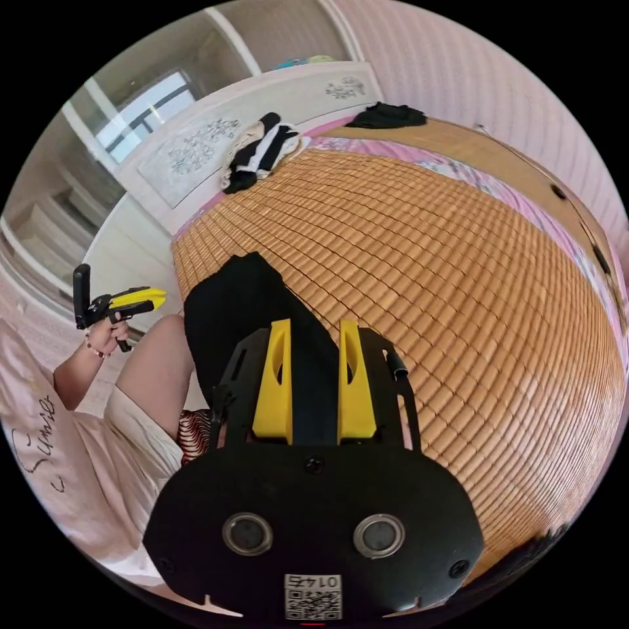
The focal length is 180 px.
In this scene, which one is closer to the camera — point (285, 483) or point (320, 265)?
point (285, 483)

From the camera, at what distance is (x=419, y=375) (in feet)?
0.809

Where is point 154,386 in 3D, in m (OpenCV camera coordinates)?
(-0.387, 0.155, 0.325)

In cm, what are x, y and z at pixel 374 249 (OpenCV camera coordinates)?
(11.9, -14.8, 35.2)

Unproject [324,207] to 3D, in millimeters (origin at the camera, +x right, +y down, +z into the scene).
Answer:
(20, -311, 449)

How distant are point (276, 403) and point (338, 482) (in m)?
0.037

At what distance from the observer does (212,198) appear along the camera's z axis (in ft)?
2.654

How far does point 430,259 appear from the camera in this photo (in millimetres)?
309

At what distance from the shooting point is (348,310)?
1.042 ft

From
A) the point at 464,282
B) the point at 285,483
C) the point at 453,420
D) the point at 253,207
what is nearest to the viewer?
the point at 285,483

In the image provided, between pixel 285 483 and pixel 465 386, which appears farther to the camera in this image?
pixel 465 386

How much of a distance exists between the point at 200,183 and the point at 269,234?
777mm

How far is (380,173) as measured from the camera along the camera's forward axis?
459 mm

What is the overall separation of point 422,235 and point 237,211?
0.651 meters

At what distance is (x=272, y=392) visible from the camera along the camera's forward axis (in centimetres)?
7.2

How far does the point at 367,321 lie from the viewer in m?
0.301

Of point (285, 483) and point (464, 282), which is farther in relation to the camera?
point (464, 282)

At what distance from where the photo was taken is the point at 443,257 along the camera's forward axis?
301 mm

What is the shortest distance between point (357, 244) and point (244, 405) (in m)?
0.379

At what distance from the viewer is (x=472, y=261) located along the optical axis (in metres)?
0.278

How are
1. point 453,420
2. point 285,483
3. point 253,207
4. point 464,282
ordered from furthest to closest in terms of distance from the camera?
point 253,207 > point 464,282 > point 453,420 > point 285,483

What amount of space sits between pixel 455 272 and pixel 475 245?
0.105m

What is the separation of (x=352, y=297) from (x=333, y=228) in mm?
196
